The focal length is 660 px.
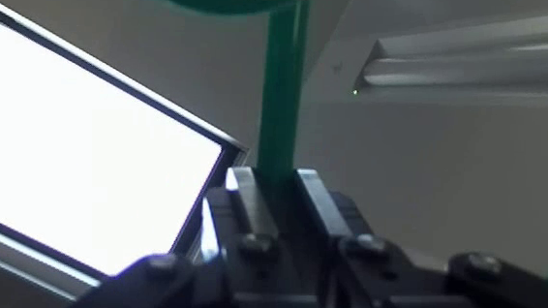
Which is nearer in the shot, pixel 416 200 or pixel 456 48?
pixel 416 200

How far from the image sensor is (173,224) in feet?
12.065

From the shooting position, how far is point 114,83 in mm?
3458

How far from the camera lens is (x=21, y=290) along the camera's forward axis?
9.941 feet

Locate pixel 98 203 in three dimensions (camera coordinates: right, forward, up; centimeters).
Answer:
(-95.0, 349.8, -27.3)

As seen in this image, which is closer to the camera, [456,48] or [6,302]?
[456,48]

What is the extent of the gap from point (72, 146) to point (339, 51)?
161.1 cm

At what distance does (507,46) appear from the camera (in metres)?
1.745

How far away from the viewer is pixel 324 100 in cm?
243.2

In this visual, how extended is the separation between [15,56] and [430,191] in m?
2.399

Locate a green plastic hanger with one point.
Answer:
(287, 76)

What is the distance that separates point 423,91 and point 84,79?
2046mm

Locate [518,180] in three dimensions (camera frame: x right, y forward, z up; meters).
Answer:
(0.487, 1.486, -0.052)

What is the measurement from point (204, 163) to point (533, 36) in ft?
7.494

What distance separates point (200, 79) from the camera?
137.09 inches

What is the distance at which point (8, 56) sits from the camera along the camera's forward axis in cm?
325.7

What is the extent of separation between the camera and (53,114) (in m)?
3.368
